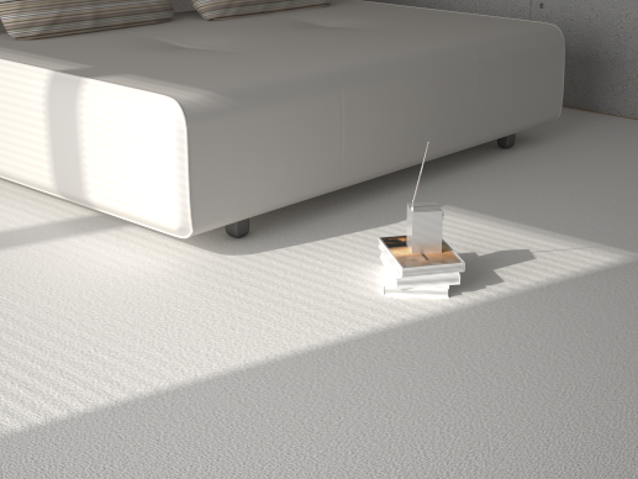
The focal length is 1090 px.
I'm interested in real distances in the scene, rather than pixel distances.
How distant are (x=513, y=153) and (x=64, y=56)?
1884mm

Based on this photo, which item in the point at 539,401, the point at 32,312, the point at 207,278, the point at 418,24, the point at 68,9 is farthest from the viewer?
the point at 418,24

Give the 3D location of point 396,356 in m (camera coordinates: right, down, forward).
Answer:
(0.20, 0.29, 2.77)

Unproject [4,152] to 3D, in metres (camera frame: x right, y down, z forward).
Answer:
(-1.11, -0.31, 3.95)

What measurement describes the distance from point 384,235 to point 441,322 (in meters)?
0.73

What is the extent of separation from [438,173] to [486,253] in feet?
3.05

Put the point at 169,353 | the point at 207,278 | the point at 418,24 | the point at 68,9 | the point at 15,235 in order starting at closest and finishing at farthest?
the point at 169,353 < the point at 207,278 < the point at 15,235 < the point at 68,9 < the point at 418,24

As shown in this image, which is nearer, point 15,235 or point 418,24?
point 15,235

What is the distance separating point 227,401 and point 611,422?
2.87 feet

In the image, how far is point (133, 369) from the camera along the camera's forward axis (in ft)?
8.99

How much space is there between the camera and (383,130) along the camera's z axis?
390 centimetres

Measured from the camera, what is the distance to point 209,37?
14.3 feet

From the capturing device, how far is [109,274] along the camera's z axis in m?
3.34

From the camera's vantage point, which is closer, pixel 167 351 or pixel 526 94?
pixel 167 351

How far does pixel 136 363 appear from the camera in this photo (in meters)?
2.77

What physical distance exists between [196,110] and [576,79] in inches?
107

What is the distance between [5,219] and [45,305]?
834 millimetres

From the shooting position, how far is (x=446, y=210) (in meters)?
3.89

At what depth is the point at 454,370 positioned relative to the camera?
2.69 meters

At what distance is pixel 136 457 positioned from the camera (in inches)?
92.5

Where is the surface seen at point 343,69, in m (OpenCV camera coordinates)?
(0.09, -0.59, 3.74)

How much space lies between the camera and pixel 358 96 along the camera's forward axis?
3766 millimetres

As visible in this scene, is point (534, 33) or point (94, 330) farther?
point (534, 33)
